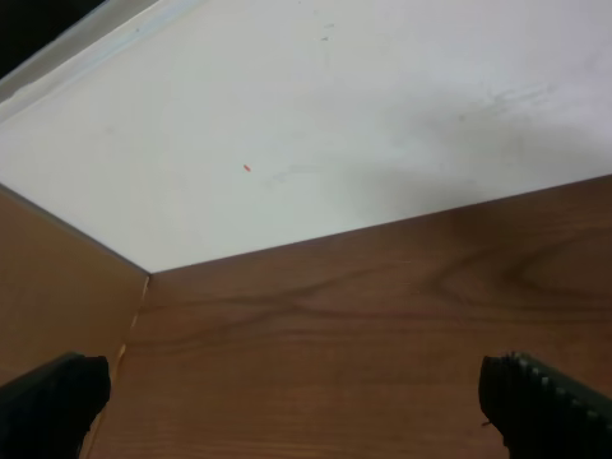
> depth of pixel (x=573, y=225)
It's about 0.441 m away.
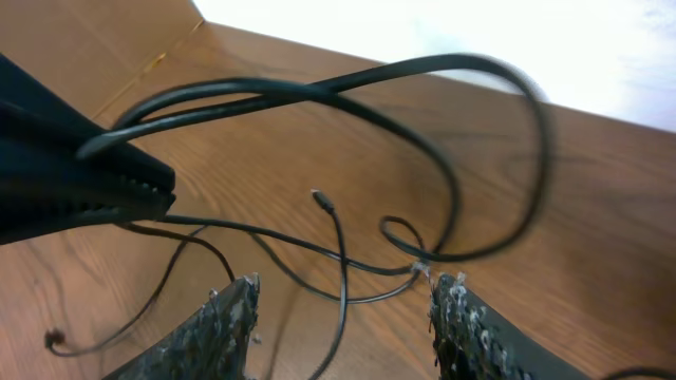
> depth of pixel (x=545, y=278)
It's about 0.325 m away.
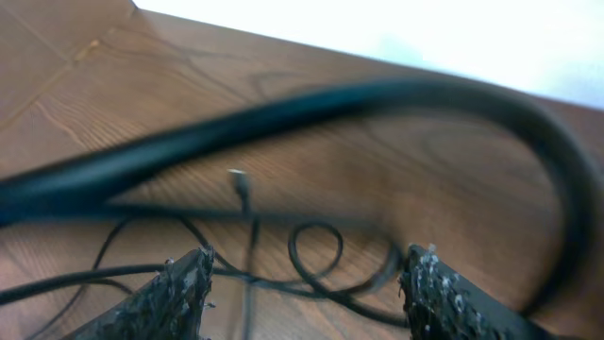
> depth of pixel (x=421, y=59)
It's about 0.415 m away.
